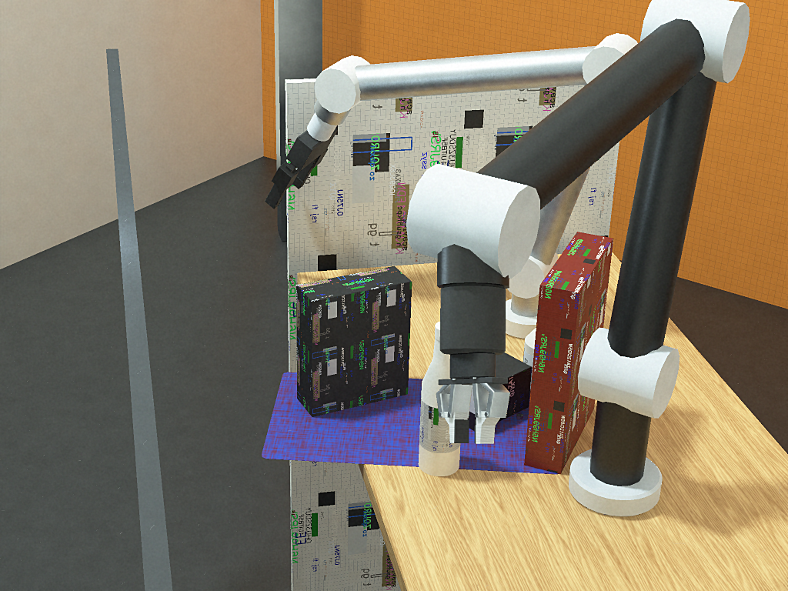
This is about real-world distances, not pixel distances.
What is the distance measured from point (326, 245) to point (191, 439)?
1.167 m

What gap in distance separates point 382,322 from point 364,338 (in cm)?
3.8

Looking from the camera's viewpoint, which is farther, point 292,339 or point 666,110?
point 292,339

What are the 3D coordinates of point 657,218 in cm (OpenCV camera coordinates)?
(33.8, -9.9, 164.1)

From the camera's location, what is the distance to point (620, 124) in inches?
57.09

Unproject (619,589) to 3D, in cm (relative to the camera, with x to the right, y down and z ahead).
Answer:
(28.8, 37.7, 163.8)

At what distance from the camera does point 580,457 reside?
6.042 ft

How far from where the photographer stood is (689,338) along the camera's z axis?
4.030 metres

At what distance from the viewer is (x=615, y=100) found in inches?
57.02

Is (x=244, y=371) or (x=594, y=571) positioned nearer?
(x=594, y=571)

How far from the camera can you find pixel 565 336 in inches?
69.48

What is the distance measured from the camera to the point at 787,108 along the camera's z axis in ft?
13.080

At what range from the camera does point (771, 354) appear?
3955 mm

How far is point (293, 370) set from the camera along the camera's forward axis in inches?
101.68

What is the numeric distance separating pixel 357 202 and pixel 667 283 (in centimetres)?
89.9

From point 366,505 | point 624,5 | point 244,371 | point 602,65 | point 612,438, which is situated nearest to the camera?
point 612,438

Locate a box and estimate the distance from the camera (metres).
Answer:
(352, 339), 1.954 metres

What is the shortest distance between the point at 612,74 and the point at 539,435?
590 millimetres
